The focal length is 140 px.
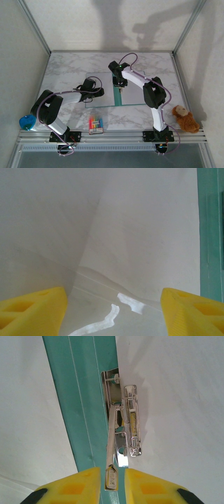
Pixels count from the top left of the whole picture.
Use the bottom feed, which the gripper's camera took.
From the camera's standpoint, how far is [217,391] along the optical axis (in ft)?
0.41

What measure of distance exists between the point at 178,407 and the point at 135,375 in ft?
0.16

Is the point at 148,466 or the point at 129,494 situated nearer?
the point at 129,494

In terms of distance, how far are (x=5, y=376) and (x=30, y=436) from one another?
6.0cm

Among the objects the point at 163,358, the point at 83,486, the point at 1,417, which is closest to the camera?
the point at 83,486

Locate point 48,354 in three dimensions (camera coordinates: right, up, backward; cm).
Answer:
(-5.4, 5.6, -11.9)

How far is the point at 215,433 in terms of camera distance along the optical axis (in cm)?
13.7

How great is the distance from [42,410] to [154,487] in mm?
116

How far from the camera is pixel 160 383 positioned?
0.405 ft

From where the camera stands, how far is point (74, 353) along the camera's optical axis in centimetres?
11.8

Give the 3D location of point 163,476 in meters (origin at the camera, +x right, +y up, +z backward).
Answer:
(0.057, -0.062, -0.153)

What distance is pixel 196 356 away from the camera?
4.59 inches

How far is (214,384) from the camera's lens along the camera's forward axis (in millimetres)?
123

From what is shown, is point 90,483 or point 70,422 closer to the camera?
point 90,483

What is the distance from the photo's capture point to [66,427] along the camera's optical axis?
0.456 feet

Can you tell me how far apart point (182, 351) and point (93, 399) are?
0.280 feet

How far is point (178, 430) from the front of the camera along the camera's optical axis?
5.37 inches
